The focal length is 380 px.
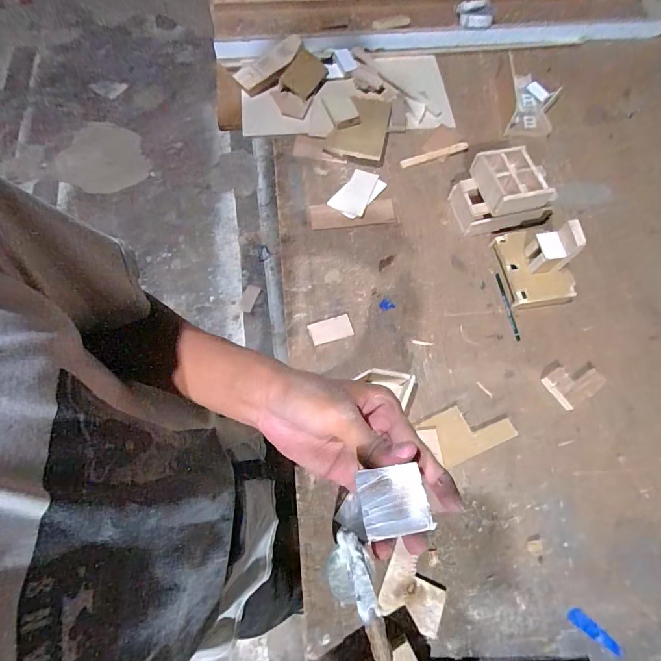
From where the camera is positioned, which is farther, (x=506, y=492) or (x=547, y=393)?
(x=547, y=393)

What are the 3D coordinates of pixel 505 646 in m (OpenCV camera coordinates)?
(0.246, 0.445, 0.537)

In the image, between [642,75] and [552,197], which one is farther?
[642,75]

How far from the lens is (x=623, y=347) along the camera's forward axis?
2.322ft

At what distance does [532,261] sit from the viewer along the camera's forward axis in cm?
70.7

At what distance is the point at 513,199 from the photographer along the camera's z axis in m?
0.69

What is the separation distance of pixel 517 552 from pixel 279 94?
1.03 m

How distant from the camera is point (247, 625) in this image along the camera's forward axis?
23.89 inches

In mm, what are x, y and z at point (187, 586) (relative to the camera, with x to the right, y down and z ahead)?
(-121, 216, 323)

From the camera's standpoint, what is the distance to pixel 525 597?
1.840 ft

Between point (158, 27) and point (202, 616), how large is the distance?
2566 mm

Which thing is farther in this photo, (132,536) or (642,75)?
(642,75)

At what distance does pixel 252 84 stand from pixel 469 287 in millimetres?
707

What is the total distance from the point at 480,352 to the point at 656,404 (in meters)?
0.31

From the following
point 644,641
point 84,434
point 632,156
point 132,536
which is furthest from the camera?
point 632,156

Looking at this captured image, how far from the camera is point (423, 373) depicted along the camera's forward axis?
0.68m

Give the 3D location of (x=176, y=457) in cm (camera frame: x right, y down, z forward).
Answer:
(-12.4, 10.2, 30.6)

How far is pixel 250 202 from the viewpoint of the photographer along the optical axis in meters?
1.73

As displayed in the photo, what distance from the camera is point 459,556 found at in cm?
57.9

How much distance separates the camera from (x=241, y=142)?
175.9cm

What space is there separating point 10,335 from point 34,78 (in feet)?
8.50

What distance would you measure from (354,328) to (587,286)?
0.47 metres

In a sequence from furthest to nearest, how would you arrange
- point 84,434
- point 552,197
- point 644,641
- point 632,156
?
1. point 632,156
2. point 552,197
3. point 644,641
4. point 84,434
